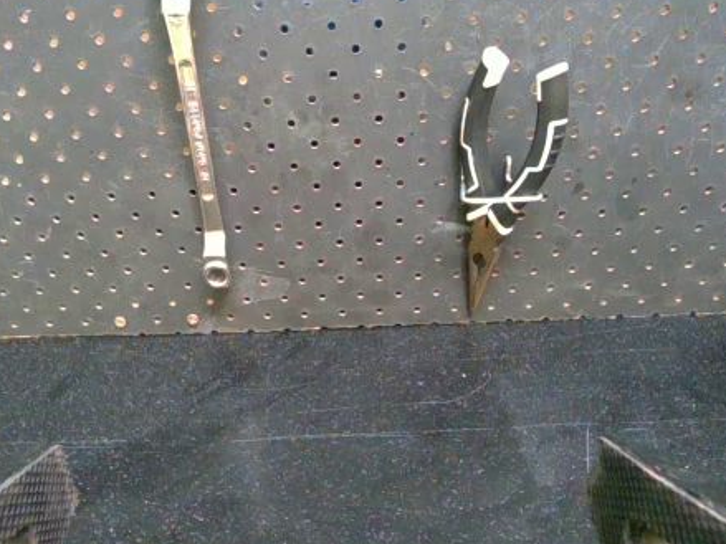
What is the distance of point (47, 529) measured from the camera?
0.290 ft

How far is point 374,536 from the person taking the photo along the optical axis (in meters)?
0.24

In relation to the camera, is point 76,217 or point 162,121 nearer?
point 162,121

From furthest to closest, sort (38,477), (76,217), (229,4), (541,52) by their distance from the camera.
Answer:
1. (76,217)
2. (541,52)
3. (229,4)
4. (38,477)

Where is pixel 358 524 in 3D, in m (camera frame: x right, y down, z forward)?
(-0.003, 0.118, 0.248)

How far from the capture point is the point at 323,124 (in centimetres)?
31.5

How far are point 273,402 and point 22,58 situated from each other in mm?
243

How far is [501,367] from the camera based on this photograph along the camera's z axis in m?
0.34

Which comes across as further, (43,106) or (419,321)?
(419,321)

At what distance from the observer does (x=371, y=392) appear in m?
0.33

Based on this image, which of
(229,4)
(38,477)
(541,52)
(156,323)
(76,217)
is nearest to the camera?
(38,477)

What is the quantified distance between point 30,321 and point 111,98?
174 mm

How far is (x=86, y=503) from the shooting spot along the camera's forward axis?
254 millimetres

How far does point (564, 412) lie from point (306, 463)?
5.82 inches

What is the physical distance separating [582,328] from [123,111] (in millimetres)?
328

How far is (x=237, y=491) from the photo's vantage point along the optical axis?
0.859ft

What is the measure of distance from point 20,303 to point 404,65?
300 mm

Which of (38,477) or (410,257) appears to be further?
(410,257)

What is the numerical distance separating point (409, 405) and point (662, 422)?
0.449 ft

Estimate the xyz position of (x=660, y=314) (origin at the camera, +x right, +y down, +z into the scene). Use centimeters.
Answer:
(20.5, 3.0, 38.8)

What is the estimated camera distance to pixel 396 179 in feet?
1.09

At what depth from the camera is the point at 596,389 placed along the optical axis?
12.89 inches

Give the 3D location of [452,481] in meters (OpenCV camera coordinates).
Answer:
(0.044, 0.104, 0.270)
